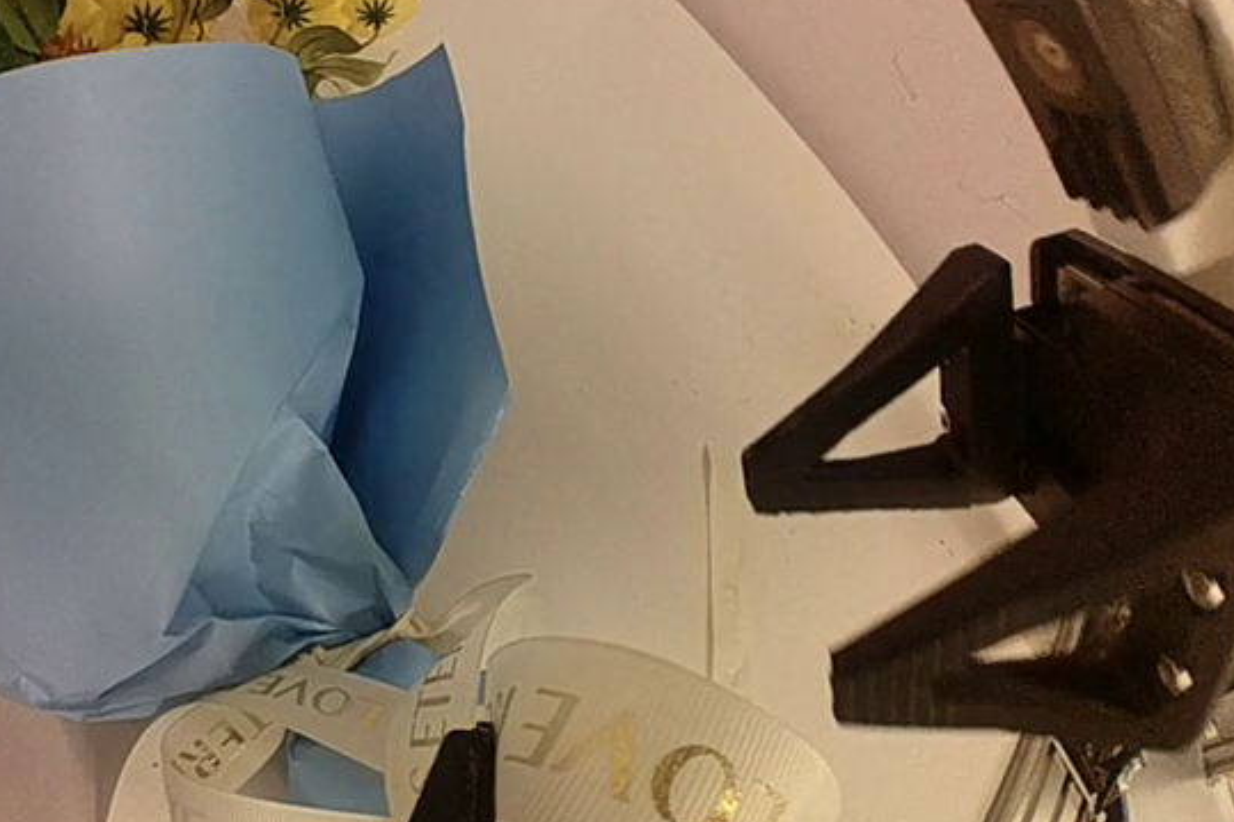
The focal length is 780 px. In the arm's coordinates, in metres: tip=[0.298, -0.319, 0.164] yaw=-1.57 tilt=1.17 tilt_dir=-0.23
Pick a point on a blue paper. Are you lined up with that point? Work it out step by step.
Blue paper: pixel (152, 383)
Spot straight below the gripper: (504, 753)
Gap right in the picture ≈ -0.057 m
Gap up in the picture ≈ 0.071 m
Picture right, in the arm's axes = (cos(yaw), sin(yaw)) = (cos(-1.57), sin(-1.57)) = (0.001, -1.000)
Picture up, in the arm's axes = (-sin(yaw), cos(yaw)) = (1.000, 0.001)
Move = gap right * picture right + gap up * picture up = -0.057 * (0.001, -1.000) + 0.071 * (1.000, 0.001) = (0.071, 0.057) m
Target = tip + move = (0.298, -0.319) + (0.071, 0.057) = (0.369, -0.262) m
Distance to move = sqrt(0.071^2 + 0.057^2) = 0.091 m
Lined up (within 0.02 m)? 0.091 >= 0.02, so no
